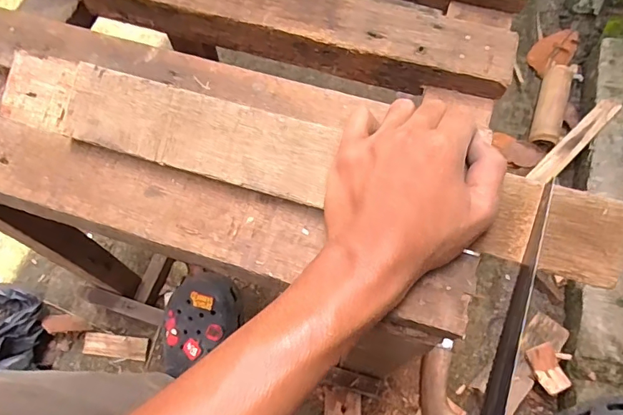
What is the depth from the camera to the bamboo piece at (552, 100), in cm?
87.1
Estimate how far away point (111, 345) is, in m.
0.715
